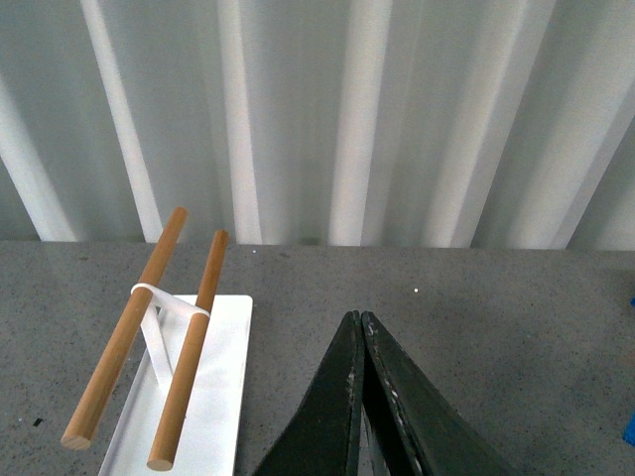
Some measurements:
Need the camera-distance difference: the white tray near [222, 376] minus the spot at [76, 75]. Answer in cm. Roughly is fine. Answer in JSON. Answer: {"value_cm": -9}
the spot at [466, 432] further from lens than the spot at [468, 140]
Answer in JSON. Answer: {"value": false}
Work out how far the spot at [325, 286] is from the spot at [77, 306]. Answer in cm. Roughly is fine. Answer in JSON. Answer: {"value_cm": 31}
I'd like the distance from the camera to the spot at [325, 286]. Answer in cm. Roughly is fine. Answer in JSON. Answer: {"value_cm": 53}
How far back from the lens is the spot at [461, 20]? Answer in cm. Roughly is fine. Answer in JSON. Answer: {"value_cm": 46}
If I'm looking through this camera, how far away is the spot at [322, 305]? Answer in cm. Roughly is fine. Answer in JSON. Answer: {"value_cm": 50}
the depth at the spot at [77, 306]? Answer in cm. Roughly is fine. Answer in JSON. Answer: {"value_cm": 48}
